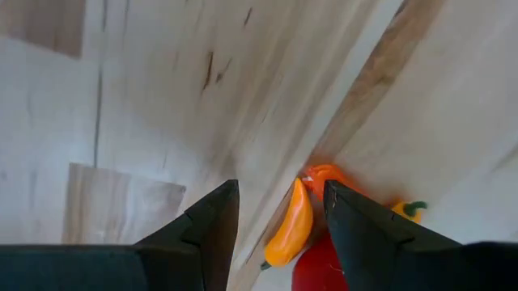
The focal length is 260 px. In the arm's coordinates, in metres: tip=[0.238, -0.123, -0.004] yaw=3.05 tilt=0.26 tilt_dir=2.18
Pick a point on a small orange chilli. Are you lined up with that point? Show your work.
Small orange chilli: pixel (292, 233)
Spot straight below the gripper: (280, 180)
Offset right in the picture ≈ 0.005 m
Offset up in the picture ≈ -0.026 m
Picture right, in the arm's axes = (cos(yaw), sin(yaw)) = (cos(3.05), sin(3.05)) = (-0.996, 0.091)
Picture up, in the arm's axes = (-sin(yaw), cos(yaw)) = (-0.091, -0.996)
Move = offset right × picture right + offset up × picture up = 0.005 × (-0.996, 0.091) + (-0.026) × (-0.091, -0.996) = (-0.003, 0.026) m
New position = tip + move = (0.238, -0.123) + (-0.003, 0.026) = (0.235, -0.097) m
Length of the move = √((-0.003)² + 0.026²) = 0.026 m
Lined up (within 0.02 m)? 0.026 ≥ 0.02, so no
